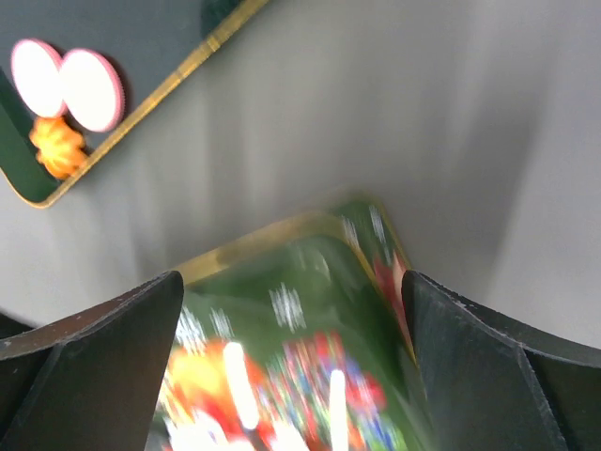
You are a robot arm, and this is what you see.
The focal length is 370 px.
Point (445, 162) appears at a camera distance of 0.156 m.
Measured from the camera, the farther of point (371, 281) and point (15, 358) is point (371, 281).
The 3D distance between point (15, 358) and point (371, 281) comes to 0.102 m.
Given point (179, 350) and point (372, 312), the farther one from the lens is point (179, 350).
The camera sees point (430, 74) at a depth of 0.147 m.
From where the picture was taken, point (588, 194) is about 0.138 m away.
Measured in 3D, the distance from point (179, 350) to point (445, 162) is 0.142 m.
